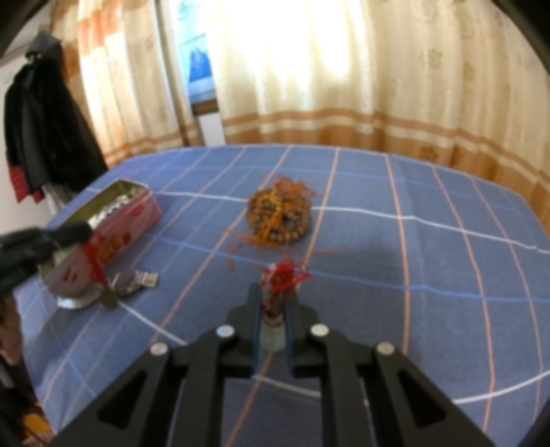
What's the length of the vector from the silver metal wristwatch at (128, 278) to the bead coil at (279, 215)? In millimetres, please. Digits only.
171
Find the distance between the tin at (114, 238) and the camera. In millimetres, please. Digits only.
213
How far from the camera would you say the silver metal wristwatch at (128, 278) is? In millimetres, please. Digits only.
180
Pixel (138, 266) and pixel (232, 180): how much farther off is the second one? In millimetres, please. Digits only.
122
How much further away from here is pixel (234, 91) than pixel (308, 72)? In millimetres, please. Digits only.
126
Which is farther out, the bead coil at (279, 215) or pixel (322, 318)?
bead coil at (279, 215)
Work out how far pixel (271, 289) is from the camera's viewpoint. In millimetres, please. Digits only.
114
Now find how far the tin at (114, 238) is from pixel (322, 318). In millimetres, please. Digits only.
249
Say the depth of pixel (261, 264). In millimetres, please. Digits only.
188
